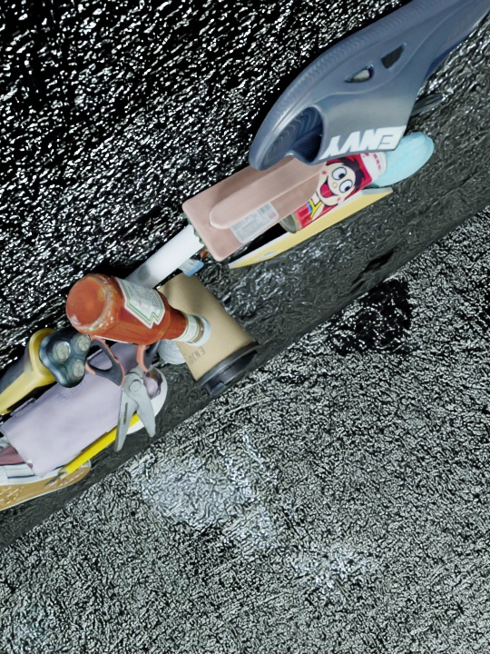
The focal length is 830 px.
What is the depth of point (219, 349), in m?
0.956
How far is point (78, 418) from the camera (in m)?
1.013
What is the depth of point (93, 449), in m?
1.107
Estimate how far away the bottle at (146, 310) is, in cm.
84.1
